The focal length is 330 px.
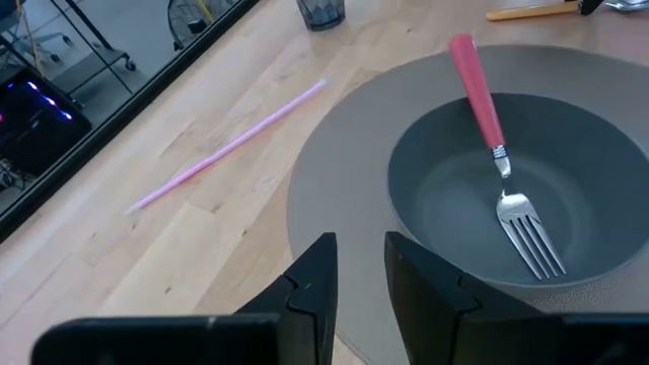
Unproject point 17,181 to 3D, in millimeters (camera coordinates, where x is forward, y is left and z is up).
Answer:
(2044, 1946, 27)

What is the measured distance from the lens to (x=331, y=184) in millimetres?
322

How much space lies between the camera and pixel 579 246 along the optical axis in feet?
0.740

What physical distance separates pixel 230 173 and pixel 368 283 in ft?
0.662

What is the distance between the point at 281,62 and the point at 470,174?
1.075 ft

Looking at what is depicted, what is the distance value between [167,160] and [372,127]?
258 mm

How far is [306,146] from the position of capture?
36.3 centimetres

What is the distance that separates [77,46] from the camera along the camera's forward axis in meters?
3.328

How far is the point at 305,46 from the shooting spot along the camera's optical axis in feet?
1.624

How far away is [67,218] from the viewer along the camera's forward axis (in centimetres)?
39.5

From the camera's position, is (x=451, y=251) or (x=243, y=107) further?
(x=243, y=107)

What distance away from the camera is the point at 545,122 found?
0.810 feet

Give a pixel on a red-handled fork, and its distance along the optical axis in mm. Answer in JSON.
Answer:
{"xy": [485, 110], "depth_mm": 251}

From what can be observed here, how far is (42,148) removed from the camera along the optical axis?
6.939ft

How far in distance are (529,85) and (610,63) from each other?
79 millimetres

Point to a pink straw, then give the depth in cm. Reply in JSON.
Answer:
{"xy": [225, 150], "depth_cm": 39.2}

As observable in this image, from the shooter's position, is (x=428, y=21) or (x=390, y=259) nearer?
(x=390, y=259)

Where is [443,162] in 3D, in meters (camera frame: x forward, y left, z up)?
(0.285, -0.101, 0.020)

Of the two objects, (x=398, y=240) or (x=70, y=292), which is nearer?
(x=398, y=240)
